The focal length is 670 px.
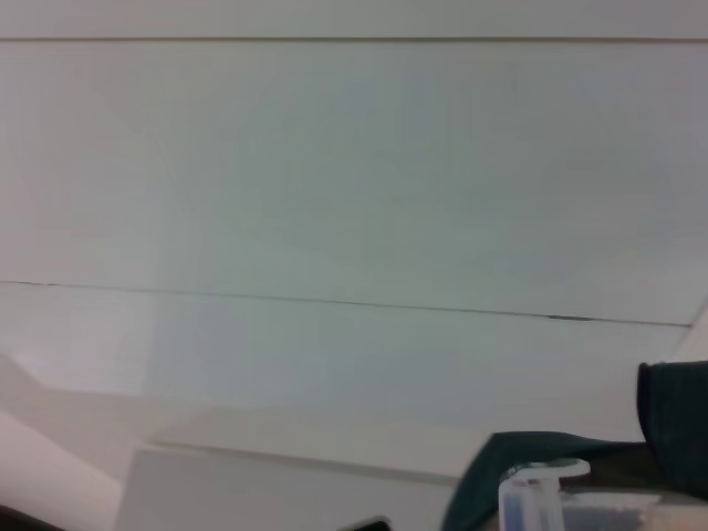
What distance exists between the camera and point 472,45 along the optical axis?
424 mm

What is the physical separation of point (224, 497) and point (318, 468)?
0.688 ft

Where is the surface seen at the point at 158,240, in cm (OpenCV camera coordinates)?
(-19.8, -2.6, 65.5)

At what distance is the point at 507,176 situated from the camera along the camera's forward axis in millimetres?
521

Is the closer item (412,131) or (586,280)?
(412,131)

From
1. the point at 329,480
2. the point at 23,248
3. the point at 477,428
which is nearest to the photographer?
the point at 23,248

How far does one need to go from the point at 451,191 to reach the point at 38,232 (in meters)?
0.419

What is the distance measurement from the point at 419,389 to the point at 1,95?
60.2 centimetres

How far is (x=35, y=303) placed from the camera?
83.1 centimetres

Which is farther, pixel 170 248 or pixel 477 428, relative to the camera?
pixel 477 428

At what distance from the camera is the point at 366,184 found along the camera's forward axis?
0.542 metres

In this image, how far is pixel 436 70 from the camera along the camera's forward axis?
44.1cm

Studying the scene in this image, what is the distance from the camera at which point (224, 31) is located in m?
0.432

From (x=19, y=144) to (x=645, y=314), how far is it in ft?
1.956

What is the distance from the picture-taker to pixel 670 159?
1.627 feet

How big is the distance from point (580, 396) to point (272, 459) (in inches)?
29.42

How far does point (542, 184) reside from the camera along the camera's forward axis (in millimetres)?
525

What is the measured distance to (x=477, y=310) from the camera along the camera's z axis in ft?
2.289

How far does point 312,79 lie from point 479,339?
39.8cm

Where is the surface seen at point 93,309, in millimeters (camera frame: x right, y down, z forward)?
(-326, 51, 821)

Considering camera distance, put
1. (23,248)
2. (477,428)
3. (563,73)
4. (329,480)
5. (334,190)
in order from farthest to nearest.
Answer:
(329,480)
(477,428)
(23,248)
(334,190)
(563,73)

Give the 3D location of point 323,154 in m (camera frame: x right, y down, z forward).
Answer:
(-0.029, -0.088, 0.518)

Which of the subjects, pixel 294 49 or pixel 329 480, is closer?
pixel 294 49
